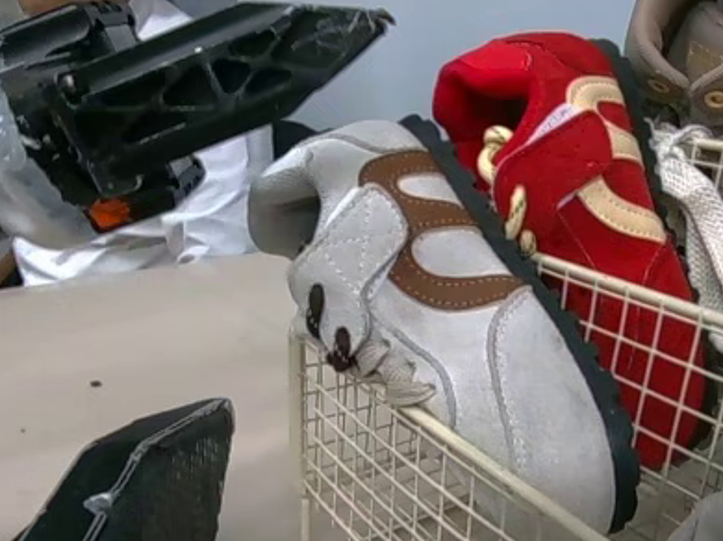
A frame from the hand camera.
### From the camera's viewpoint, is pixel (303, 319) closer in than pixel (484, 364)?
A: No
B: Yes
A

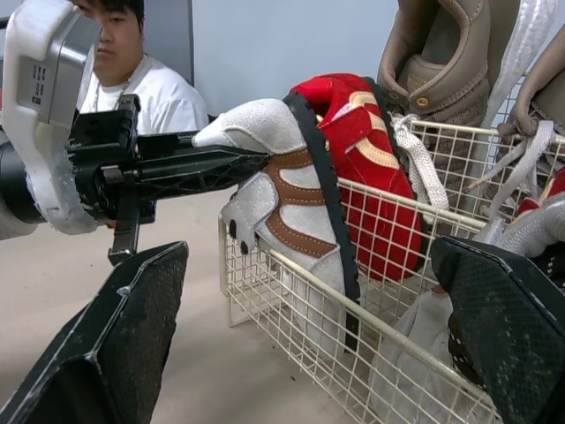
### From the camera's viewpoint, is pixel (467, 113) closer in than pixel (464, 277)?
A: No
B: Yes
A

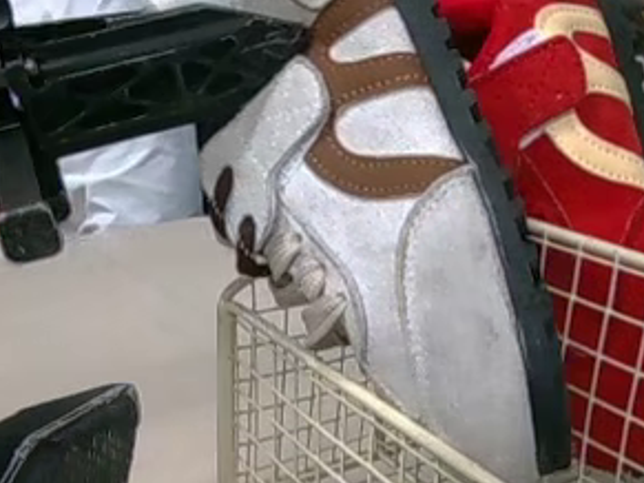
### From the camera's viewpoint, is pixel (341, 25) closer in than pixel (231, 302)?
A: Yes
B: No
A

